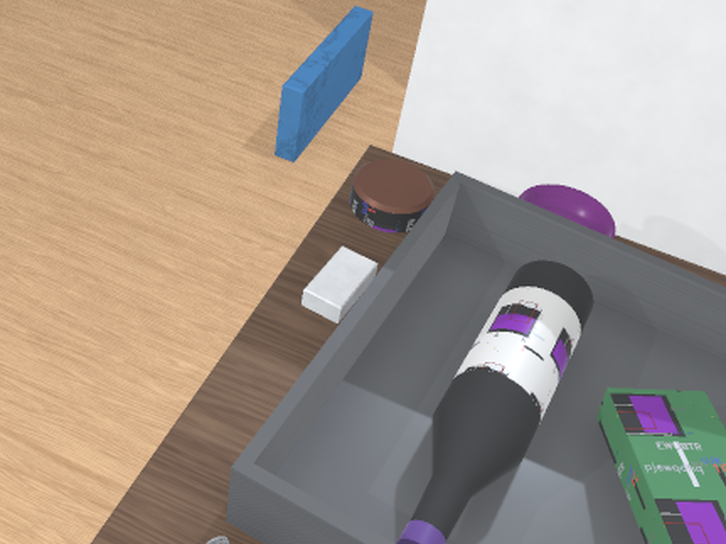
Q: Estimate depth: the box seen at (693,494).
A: 25.5 inches
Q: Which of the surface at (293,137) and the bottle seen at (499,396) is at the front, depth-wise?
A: the bottle seen at (499,396)
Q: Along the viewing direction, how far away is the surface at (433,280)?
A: 33.5 inches
